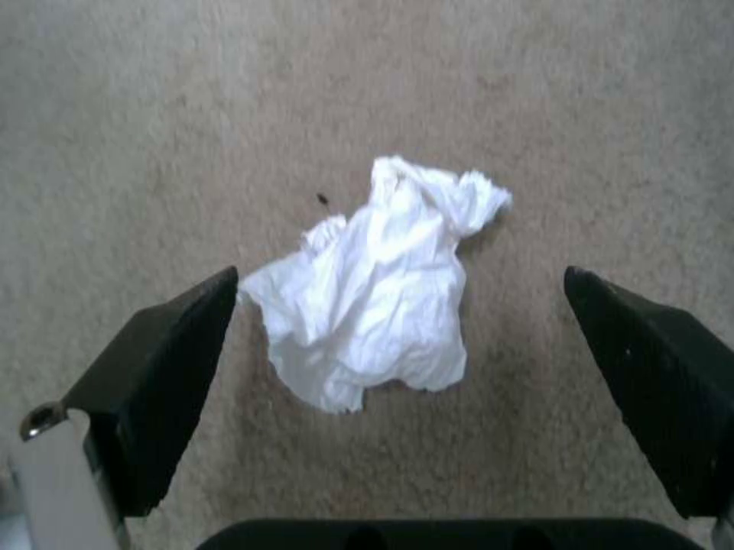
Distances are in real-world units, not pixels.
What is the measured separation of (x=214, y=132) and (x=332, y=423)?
9.2 cm

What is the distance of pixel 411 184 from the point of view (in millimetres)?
113

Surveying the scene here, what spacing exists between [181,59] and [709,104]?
206 millimetres

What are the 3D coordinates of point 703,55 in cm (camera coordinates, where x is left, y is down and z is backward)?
(-13.4, -6.6, -14.7)

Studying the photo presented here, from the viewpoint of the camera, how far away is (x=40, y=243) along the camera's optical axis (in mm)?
132

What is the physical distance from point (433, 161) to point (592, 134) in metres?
0.061

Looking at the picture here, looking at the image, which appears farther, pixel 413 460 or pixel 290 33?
pixel 290 33

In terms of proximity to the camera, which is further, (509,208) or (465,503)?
(509,208)

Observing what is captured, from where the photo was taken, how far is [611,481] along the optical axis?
4.52 inches

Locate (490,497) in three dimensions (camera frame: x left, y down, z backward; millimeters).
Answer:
(-38, 51, -113)

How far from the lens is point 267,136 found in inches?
5.54

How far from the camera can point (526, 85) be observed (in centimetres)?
14.2

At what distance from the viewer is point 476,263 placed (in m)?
0.128

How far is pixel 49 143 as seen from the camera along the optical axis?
0.140 meters

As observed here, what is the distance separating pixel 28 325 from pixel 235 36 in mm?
108

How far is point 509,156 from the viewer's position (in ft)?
0.446

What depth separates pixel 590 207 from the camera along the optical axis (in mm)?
131

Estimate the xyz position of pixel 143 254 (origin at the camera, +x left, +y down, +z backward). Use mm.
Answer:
(79, -5, -132)

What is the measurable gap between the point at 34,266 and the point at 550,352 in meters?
0.179

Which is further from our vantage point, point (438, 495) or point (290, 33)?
point (290, 33)

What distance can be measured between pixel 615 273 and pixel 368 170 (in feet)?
0.294
